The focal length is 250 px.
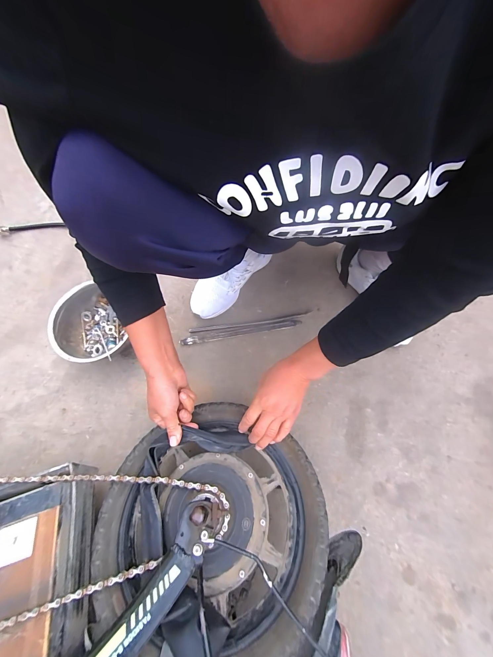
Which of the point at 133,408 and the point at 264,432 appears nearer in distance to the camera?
the point at 264,432

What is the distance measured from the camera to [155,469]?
0.38m

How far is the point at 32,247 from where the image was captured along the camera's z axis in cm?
70.3

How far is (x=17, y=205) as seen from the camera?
29.39 inches

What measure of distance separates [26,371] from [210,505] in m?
0.54

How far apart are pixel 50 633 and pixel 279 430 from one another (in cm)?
36.5

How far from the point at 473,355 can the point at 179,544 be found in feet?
2.21

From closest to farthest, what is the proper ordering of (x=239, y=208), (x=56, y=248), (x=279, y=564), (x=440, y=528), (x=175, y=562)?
1. (x=239, y=208)
2. (x=175, y=562)
3. (x=279, y=564)
4. (x=440, y=528)
5. (x=56, y=248)

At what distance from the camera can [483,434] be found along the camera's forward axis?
50.4 centimetres

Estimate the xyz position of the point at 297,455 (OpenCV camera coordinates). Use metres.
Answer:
(0.082, 0.205, 0.402)

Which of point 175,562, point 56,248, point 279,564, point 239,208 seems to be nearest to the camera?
point 239,208

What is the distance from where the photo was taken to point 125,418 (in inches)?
20.94

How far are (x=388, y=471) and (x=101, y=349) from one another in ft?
2.14

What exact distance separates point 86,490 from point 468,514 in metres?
0.69

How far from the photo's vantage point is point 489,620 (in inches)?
16.80

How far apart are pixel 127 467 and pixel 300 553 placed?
11.23 inches

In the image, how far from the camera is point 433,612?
1.415 ft

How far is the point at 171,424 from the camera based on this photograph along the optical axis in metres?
0.39

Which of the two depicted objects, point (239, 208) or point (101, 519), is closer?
point (239, 208)

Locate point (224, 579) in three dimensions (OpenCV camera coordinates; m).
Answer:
(-0.029, 0.331, 0.327)

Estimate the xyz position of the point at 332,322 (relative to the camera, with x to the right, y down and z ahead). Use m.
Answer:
(0.127, -0.009, 0.365)

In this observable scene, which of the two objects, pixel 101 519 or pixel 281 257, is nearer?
pixel 101 519

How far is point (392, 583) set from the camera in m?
0.45
